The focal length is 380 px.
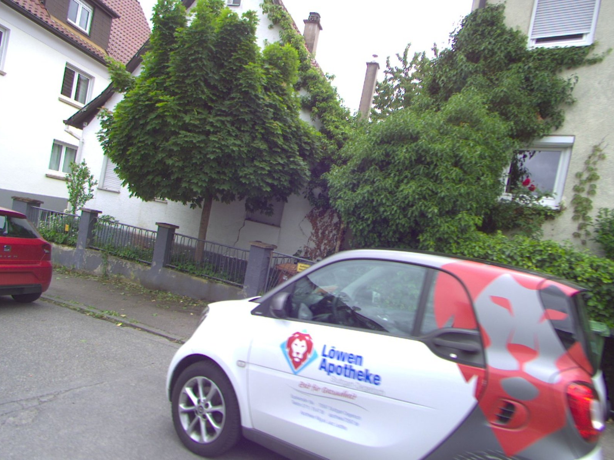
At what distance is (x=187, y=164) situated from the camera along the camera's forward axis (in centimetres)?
640

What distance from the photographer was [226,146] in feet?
20.3

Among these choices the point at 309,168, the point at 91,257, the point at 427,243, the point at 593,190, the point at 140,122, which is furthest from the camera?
the point at 91,257

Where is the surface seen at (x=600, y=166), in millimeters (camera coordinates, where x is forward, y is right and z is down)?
(5561, 4264, -890)

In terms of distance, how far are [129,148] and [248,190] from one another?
2302 mm

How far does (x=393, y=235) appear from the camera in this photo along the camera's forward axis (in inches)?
212

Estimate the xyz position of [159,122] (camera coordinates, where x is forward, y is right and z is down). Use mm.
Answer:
(6138, -2373, -1661)

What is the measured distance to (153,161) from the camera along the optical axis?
259 inches

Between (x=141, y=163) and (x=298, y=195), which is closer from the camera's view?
(x=141, y=163)

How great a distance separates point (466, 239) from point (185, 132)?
4647 mm

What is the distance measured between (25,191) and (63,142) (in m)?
2.34

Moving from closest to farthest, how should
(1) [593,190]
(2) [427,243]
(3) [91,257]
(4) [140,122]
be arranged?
(2) [427,243] → (1) [593,190] → (4) [140,122] → (3) [91,257]

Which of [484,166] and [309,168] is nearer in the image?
[484,166]

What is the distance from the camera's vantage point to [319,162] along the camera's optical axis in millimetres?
7739

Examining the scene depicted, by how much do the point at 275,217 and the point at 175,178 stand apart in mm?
3169

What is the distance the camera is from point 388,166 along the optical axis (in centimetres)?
552

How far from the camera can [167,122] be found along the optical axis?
6.13 m

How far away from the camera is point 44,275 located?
5503mm

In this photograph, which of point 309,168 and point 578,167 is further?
point 309,168

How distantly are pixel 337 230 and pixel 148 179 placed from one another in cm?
413

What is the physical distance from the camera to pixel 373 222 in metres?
5.45

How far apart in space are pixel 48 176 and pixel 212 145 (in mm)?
11667

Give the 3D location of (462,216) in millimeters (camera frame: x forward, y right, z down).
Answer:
(4845, 1986, -161)
